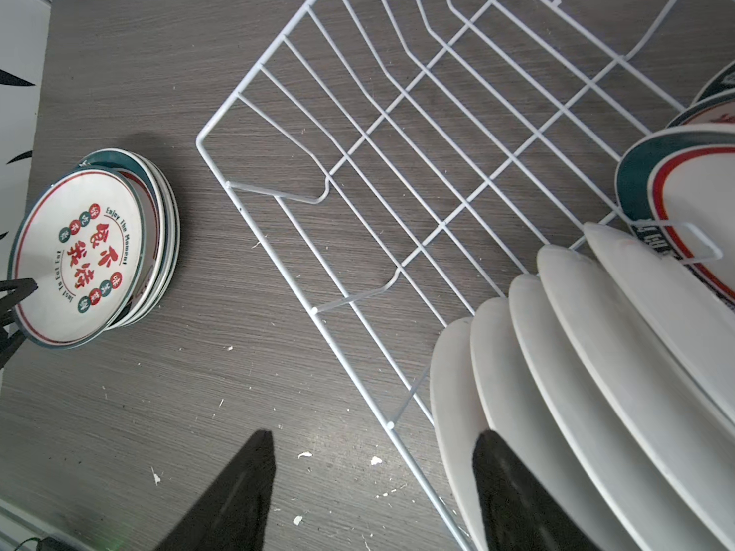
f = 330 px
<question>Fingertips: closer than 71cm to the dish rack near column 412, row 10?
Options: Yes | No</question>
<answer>Yes</answer>
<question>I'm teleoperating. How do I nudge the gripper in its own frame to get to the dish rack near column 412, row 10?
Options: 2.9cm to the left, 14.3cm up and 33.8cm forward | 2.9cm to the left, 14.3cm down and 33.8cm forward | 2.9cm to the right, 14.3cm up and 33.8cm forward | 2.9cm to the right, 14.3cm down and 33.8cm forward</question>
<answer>2.9cm to the right, 14.3cm up and 33.8cm forward</answer>
